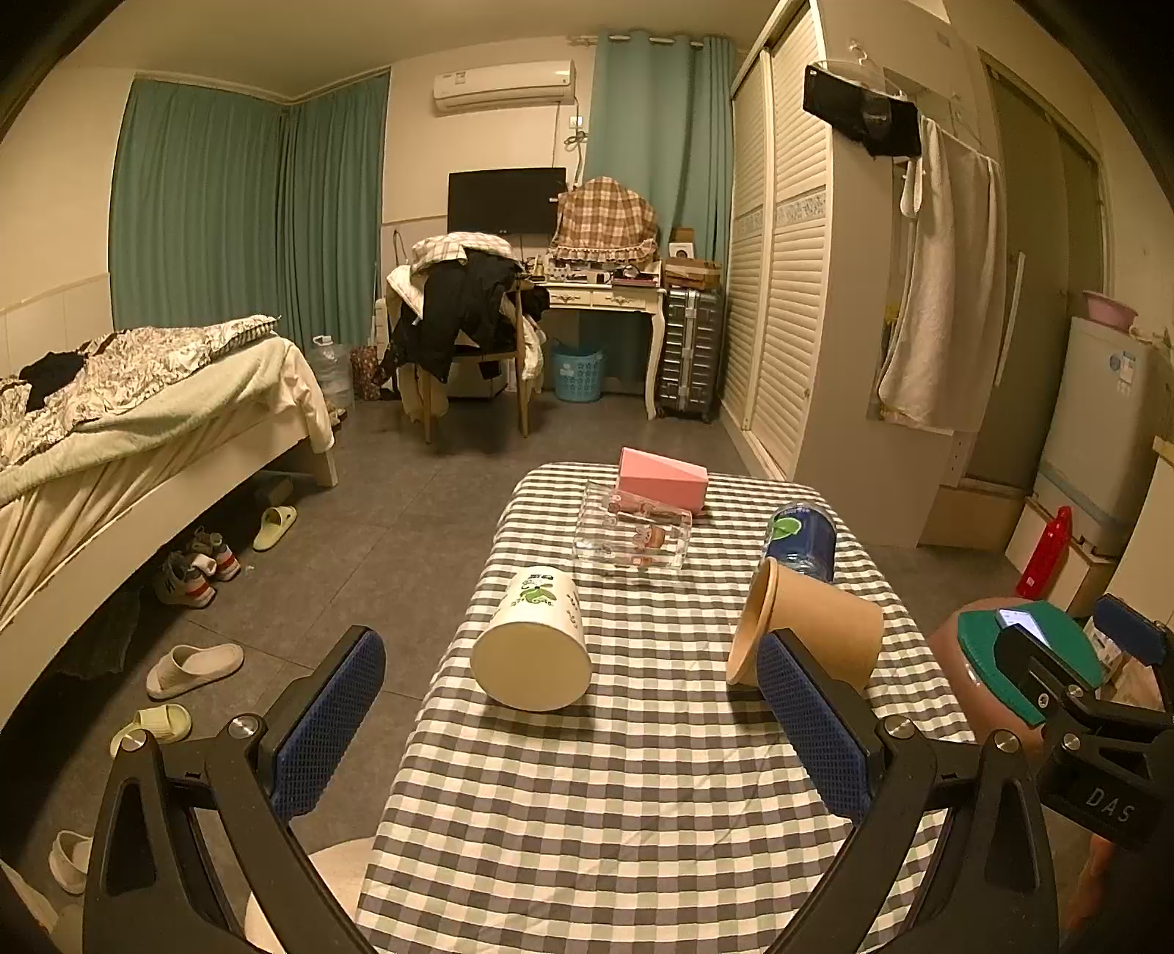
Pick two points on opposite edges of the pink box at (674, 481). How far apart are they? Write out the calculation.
True size: about 9.9 cm
Endpoints: (619, 464), (705, 492)
Size in the image = sqrt((705 - 619)^2 + (492 - 464)^2) = 90 px
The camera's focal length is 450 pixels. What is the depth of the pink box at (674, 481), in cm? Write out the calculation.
Distance from the camera = focal length * true size / size in the image = 450 * 9.9 / 90 = 49.5 cm
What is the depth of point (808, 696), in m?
0.081
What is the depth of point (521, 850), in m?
0.179
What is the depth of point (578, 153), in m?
2.146
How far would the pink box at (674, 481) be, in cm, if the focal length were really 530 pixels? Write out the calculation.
Distance from the camera = focal length * true size / size in the image = 530 * 9.9 / 90 = 58.3 cm
